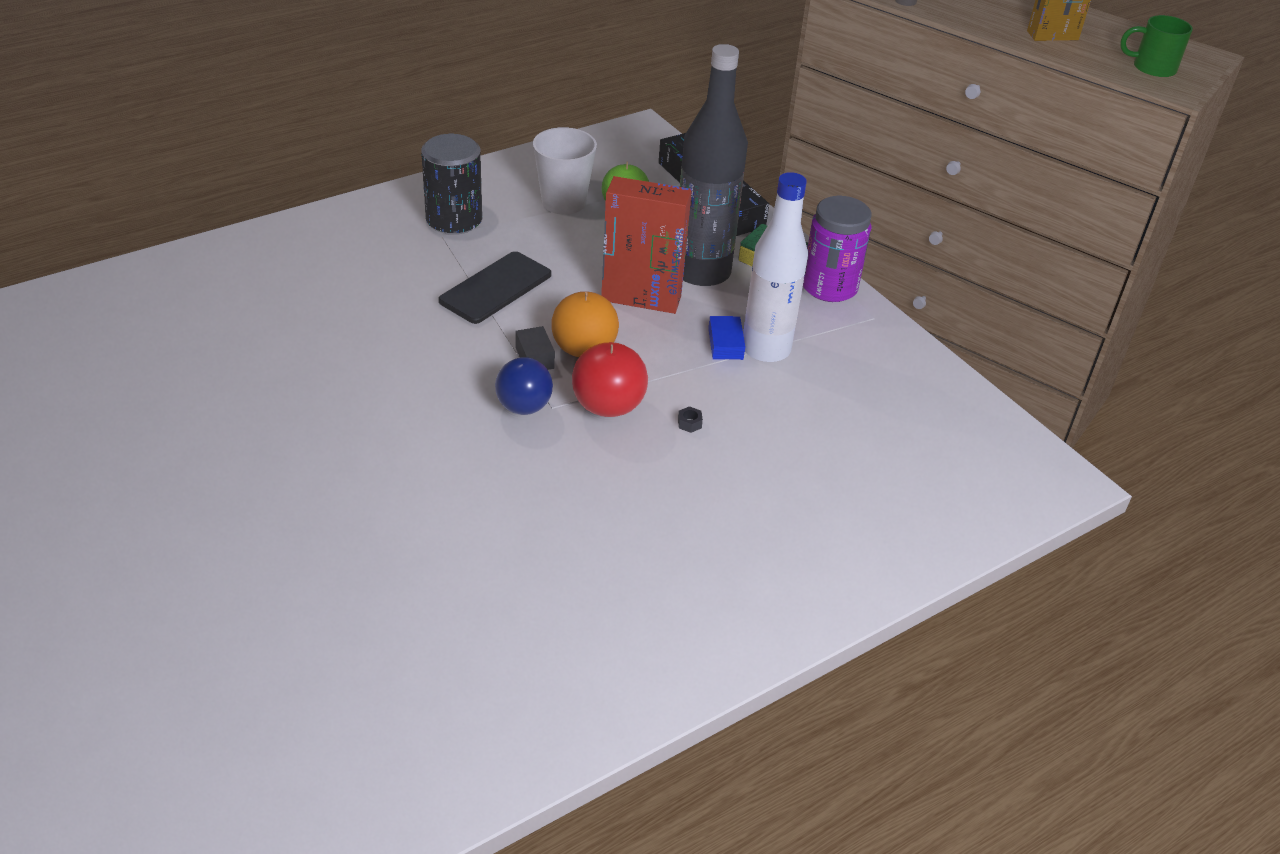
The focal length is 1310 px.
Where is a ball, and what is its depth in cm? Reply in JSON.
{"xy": [524, 386], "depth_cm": 141.0}
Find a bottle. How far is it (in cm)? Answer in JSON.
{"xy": [777, 276], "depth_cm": 146.0}
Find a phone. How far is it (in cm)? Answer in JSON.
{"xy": [494, 287], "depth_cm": 160.7}
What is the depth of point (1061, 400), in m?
2.719
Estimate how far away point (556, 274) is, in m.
1.648
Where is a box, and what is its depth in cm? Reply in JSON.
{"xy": [645, 244], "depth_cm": 154.2}
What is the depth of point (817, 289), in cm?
162.5
